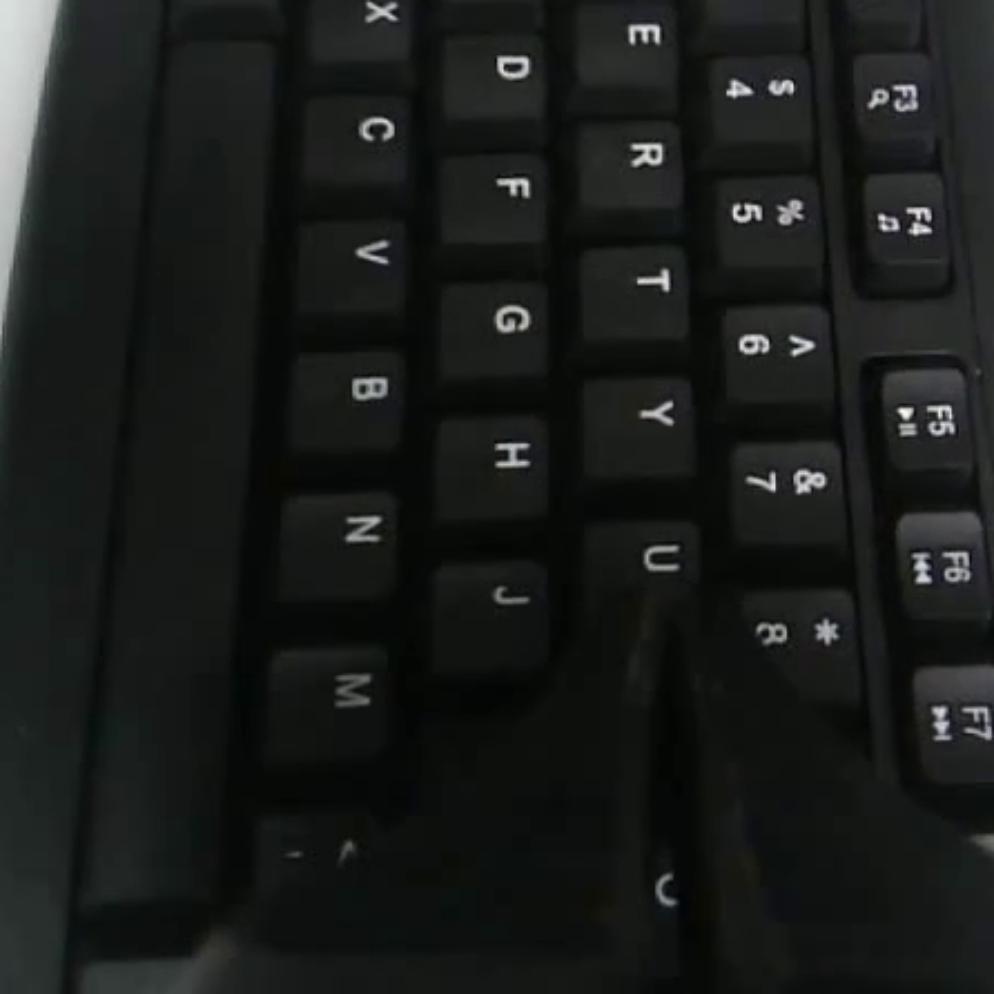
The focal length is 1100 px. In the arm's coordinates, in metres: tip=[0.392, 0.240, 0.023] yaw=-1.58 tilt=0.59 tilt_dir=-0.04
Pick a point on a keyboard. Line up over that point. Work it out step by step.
Keyboard: at (489, 279)
Spot straight below the gripper: (662, 718)
Gap right in the image ~ -0.025 m
Gap up in the image ~ 0.058 m
Image right, in the arm's axes = (cos(yaw), sin(yaw)) = (cos(-1.58), sin(-1.58)) = (-0.009, -1.000)
Image up, in the arm's axes = (-sin(yaw), cos(yaw)) = (1.000, -0.009)
Move = gap right * image right + gap up * image up = -0.025 * (-0.009, -1.000) + 0.058 * (1.000, -0.009) = (0.058, 0.024) m
Target = tip + move = (0.392, 0.240) + (0.058, 0.024) = (0.450, 0.264) m
Length of the move = sqrt(0.058**2 + 0.024**2) = 0.063 m
Lined up to begin with (within 0.02 m)? 0.063 >= 0.02, so no
